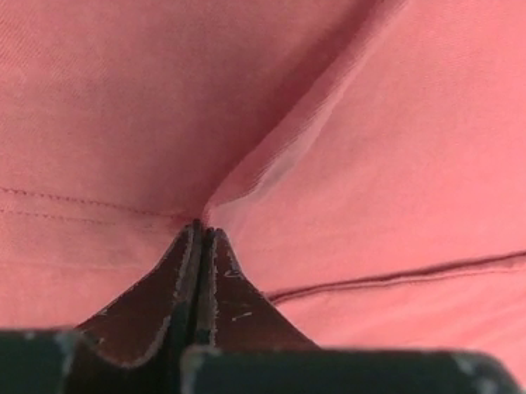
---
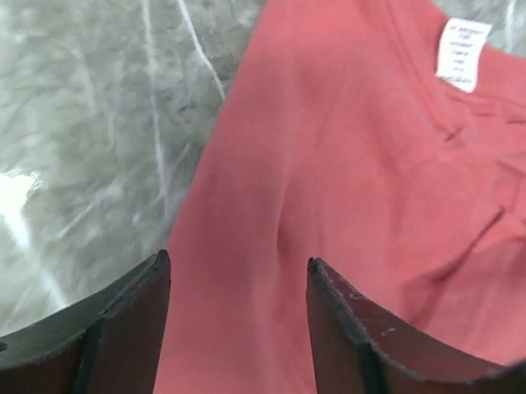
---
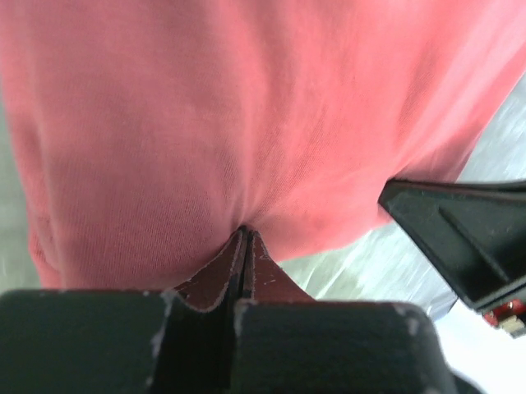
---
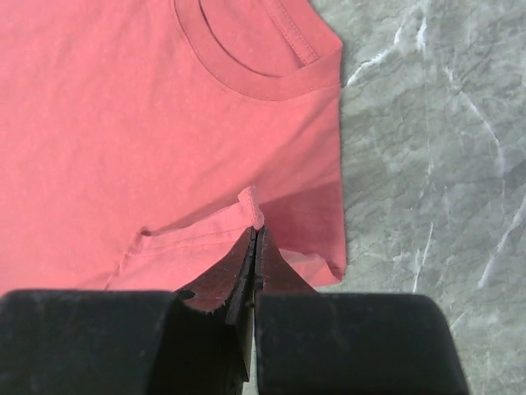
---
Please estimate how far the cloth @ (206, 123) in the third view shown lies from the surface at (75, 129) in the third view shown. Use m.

They're about 0.037 m apart.

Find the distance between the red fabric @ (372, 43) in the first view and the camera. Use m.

Estimated at 0.157 m.

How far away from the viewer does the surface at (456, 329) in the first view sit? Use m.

I'd estimate 0.272 m.

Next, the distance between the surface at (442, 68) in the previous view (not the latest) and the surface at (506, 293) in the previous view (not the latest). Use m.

Looks like 0.120 m.

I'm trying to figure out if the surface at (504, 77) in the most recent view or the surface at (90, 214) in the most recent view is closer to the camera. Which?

Going with the surface at (504, 77) in the most recent view.

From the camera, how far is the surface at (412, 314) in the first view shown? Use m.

It's about 0.250 m away.

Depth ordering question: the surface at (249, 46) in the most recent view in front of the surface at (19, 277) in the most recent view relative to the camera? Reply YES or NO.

YES

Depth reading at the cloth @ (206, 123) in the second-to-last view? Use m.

I'd estimate 0.102 m.

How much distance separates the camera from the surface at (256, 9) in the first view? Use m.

It's about 0.139 m away.

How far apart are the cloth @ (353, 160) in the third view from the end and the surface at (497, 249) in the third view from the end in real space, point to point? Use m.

Straight line: 0.104 m.

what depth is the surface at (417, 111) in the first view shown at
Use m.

Maybe 0.184 m.

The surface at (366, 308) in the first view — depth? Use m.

Somewhere near 0.234 m.

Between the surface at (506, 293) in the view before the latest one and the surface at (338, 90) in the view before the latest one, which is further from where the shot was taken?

The surface at (506, 293) in the view before the latest one is more distant.

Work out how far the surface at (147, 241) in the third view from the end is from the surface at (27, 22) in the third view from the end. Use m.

Somewhere around 0.098 m.

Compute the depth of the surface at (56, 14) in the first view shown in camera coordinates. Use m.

0.120 m.

